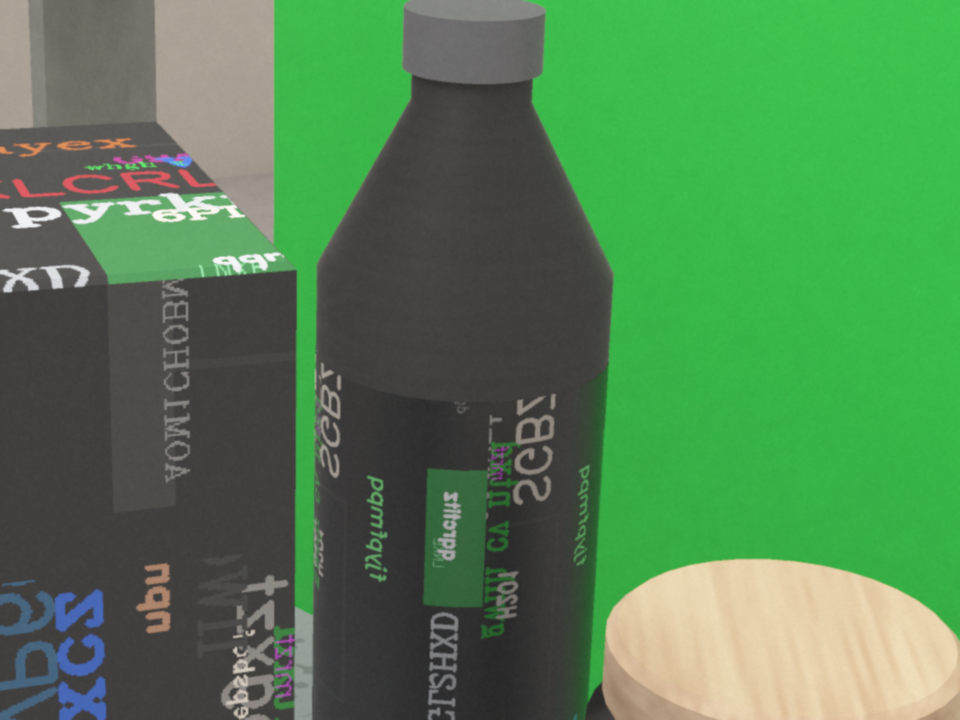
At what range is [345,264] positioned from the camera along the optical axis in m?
0.435

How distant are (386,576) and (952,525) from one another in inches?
17.81

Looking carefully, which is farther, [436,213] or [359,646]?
[359,646]

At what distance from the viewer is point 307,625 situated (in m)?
0.575

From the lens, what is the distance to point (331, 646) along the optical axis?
1.521 ft

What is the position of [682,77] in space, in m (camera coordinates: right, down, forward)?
(0.087, -0.122, 0.885)

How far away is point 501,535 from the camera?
44.0 cm

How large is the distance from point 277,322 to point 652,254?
0.709m

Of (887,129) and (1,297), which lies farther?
(887,129)

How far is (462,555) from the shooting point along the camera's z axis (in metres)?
0.440

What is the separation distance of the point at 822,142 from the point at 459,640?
449 mm

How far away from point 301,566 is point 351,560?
0.701m

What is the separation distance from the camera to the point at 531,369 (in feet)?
1.407

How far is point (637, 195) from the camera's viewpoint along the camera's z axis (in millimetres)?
918

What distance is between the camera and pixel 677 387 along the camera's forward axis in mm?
927

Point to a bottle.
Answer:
[460, 399]

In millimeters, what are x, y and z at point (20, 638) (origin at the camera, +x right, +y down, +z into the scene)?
(-49, 30, 220)

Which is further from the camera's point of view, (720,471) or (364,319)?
(720,471)
